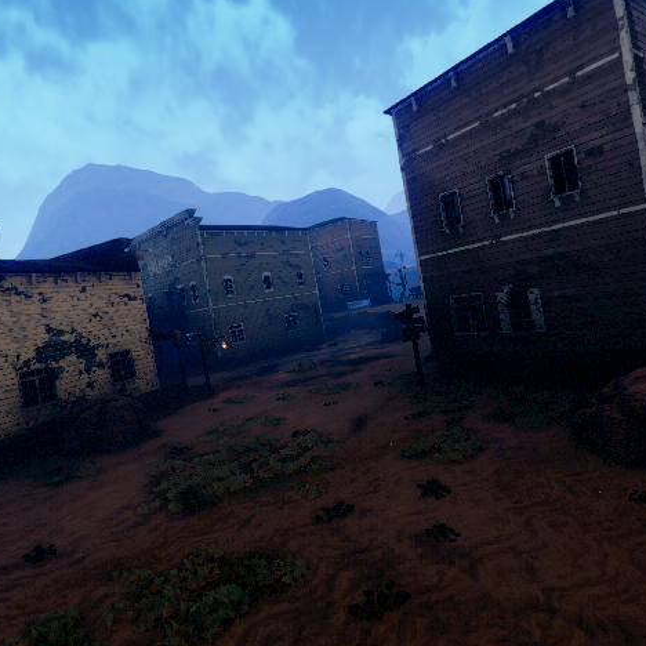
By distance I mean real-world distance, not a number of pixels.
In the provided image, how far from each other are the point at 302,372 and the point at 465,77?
56.6 ft

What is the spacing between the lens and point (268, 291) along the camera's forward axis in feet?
126

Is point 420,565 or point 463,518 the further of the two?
point 463,518

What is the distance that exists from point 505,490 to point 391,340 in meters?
27.0

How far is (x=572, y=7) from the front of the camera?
11930 millimetres

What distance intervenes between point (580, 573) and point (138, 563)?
685cm

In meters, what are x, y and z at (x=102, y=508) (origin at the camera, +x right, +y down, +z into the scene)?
(-5.34, 4.47, 10.73)

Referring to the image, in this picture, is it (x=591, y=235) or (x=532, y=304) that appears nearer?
(x=591, y=235)

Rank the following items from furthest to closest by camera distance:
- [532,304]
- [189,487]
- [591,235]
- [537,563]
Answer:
[532,304], [591,235], [189,487], [537,563]

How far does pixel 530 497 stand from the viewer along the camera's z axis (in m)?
7.82

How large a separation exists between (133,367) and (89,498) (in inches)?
412

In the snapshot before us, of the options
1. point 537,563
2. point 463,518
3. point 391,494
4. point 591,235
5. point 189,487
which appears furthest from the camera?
point 591,235

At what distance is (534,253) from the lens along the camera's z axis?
46.2ft

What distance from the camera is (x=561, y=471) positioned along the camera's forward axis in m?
8.57

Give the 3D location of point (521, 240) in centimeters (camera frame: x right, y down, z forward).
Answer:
(639, -269, 1438)

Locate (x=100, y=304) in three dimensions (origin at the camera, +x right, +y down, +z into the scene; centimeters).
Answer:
(-1021, -88, 1991)

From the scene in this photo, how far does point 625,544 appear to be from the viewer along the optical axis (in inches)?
244

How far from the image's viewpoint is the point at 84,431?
16.3m

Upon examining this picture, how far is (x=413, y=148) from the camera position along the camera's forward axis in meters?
17.1

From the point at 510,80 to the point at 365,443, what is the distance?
11948 millimetres

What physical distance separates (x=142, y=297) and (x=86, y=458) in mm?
9116

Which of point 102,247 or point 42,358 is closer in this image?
point 42,358

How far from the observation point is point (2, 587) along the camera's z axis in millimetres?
7755
